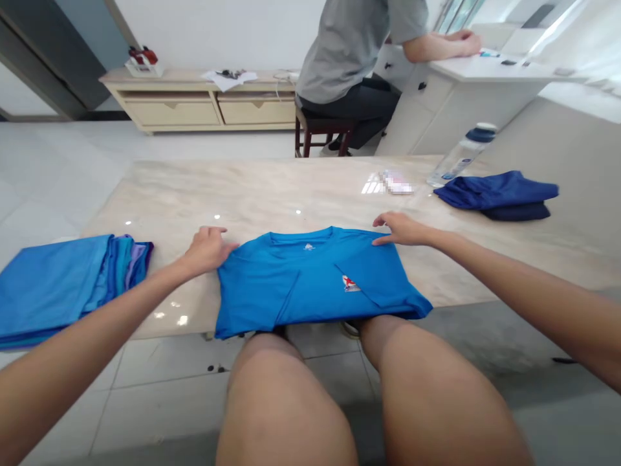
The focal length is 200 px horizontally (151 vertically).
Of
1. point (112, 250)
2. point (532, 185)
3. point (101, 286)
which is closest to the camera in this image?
point (101, 286)

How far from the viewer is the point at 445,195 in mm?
638

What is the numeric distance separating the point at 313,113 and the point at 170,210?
900 millimetres

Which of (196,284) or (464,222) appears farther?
(464,222)

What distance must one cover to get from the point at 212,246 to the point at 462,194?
70.4 centimetres

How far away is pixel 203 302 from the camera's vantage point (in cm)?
38.6

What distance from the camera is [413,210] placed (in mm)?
635

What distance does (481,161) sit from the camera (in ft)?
2.711

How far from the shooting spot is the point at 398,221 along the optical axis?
16.99 inches

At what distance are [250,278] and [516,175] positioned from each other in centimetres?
85.7

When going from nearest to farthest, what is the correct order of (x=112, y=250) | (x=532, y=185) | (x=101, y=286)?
(x=101, y=286), (x=112, y=250), (x=532, y=185)

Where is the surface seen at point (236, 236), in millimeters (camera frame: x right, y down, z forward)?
(-183, 13, 493)

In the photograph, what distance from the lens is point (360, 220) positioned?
0.571 meters

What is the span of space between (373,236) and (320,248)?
0.477ft

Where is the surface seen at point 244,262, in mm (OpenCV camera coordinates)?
(-149, 88, 444)

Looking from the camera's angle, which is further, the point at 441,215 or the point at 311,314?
the point at 441,215

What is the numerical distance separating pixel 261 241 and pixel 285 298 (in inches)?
7.08

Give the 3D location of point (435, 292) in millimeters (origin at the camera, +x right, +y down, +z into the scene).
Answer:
(269, 171, 442)

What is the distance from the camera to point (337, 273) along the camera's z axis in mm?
447

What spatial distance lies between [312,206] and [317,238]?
0.160 m

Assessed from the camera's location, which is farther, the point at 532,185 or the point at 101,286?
the point at 532,185

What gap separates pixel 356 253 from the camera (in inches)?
18.95

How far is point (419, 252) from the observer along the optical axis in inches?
19.65
